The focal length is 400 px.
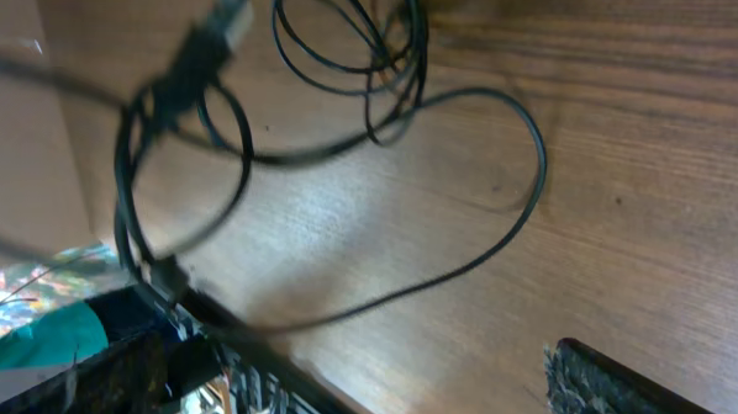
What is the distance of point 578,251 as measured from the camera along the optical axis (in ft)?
0.709

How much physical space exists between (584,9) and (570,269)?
131 millimetres

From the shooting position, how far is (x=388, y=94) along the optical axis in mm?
268

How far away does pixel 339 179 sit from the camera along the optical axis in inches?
12.59

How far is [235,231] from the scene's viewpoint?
451 mm

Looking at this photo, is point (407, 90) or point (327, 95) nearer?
point (407, 90)

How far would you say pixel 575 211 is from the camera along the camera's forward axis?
0.212m

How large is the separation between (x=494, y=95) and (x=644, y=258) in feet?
0.367

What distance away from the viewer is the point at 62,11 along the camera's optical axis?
63.0 cm

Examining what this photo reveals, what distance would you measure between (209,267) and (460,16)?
17.24 inches

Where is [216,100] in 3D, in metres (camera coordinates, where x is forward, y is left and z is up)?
(0.406, 0.156, 0.109)

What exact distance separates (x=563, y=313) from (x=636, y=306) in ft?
0.122

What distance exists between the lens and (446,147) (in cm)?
25.1

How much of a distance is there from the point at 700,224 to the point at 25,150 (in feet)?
3.213

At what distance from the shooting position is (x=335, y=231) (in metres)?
0.340

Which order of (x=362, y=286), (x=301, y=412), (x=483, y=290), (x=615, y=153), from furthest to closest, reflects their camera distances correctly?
(x=301, y=412) → (x=362, y=286) → (x=483, y=290) → (x=615, y=153)

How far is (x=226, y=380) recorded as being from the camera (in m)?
0.493

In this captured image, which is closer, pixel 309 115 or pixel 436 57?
pixel 436 57

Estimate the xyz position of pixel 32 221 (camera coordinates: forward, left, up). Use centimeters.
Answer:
(77.6, 66.8, -2.8)

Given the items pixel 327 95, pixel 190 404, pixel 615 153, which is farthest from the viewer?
pixel 190 404

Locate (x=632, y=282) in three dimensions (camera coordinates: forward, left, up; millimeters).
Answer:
(203, -133, -38)

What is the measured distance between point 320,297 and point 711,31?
0.325 metres

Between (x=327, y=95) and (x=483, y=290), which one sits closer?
(x=483, y=290)
